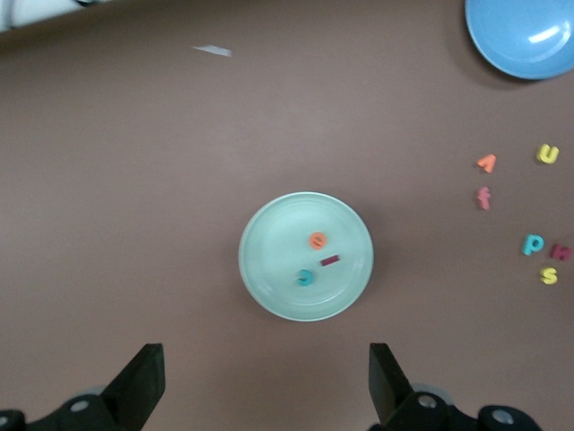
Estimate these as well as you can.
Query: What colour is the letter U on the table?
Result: The letter U is yellow.
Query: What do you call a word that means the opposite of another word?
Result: An antonym
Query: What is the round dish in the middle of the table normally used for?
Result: It is normally used for serving or holding food.
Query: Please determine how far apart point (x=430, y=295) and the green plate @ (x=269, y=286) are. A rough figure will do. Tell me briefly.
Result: I'd say 254 mm.
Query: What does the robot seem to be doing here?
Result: Sorting toy letters onto a plate
